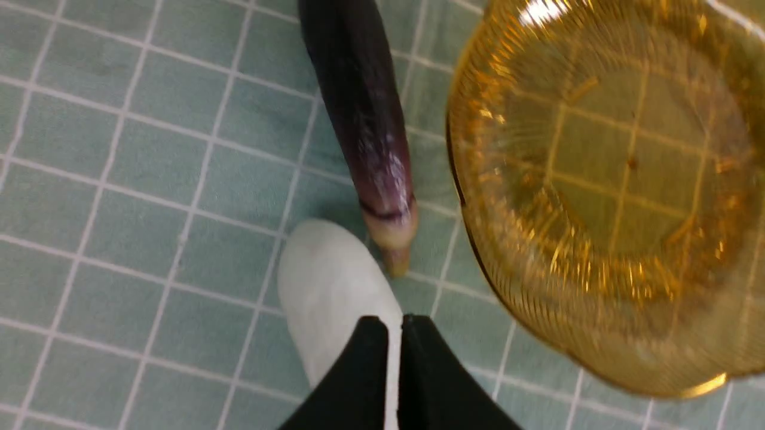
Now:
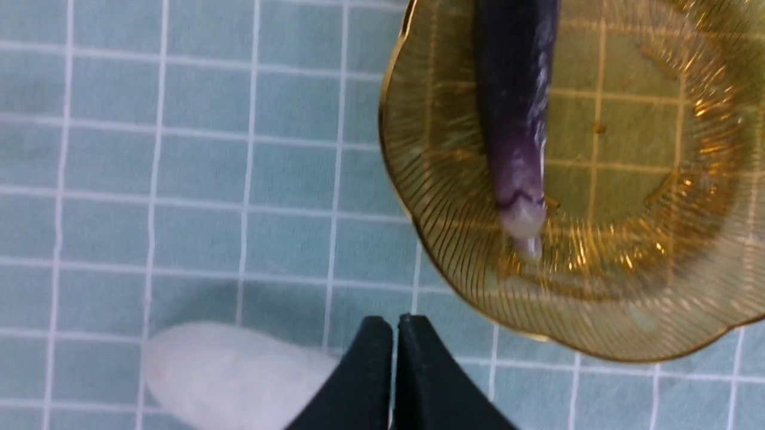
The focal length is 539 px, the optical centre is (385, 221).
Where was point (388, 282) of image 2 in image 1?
[414, 271]
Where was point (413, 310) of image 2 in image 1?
[433, 307]
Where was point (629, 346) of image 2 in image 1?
[630, 373]
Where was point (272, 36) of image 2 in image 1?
hidden
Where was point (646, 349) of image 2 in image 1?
[645, 378]
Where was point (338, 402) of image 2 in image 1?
on the gripper
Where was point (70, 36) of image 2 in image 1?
out of view
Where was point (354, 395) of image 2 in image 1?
on the gripper
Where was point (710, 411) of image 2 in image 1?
out of view
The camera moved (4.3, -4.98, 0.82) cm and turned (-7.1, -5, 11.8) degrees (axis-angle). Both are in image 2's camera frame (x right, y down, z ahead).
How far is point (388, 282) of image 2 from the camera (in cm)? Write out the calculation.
Match in image 1: (414, 271)
Lens distortion: small
Without the rotation = (414, 271) rotated by (7.1, 5, -11.8) degrees = (464, 193)
Shift in y = 193 − 282 = -89 px
Pixels from centre = 193 − 221 = -28 px
Depth = (focal length × move down − pixels from centre × move ahead) / shift = (539 × (-4.98) − (-28) × 0.82) / (-89) = (-2684.22 − (-22.96)) / (-89) = -2661.26 / (-89) = 29.9 cm
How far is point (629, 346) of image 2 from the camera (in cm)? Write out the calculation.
Match in image 1: (630, 373)
Lens distortion: small
Without the rotation = (630, 373) rotated by (7.1, 5, -11.8) degrees = (703, 250)
Shift in y = 250 − 346 = -96 px
Pixels from centre = 250 − 221 = 29 px
Depth = (focal length × move down − pixels from centre × move ahead) / shift = (539 × (-4.98) − 29 × 0.82) / (-96) = (-2684.22 − 23.78) / (-96) = -2708 / (-96) = 28.2 cm
